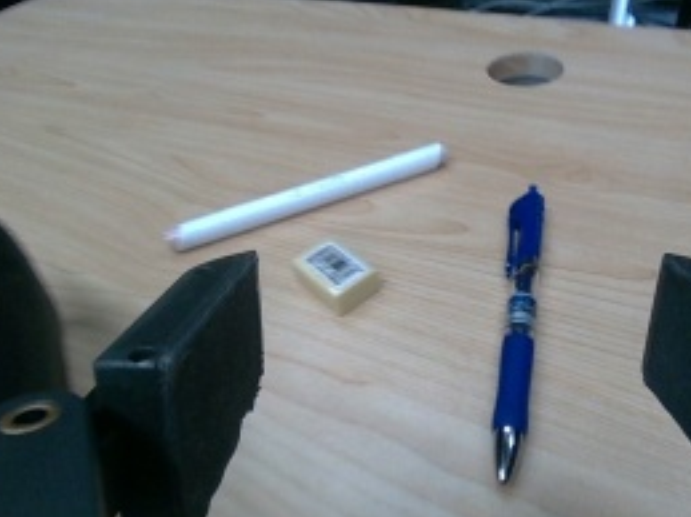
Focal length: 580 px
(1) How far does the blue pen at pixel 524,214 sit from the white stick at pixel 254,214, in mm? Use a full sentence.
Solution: The straight-line distance between the white stick at pixel 254,214 and the blue pen at pixel 524,214 is 127 millimeters.
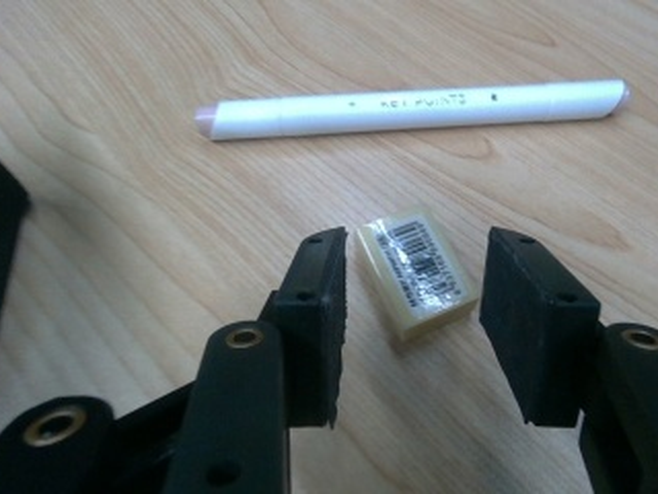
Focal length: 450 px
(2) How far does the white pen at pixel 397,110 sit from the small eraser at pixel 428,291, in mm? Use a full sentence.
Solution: The straight-line distance between the small eraser at pixel 428,291 and the white pen at pixel 397,110 is 66 millimeters.
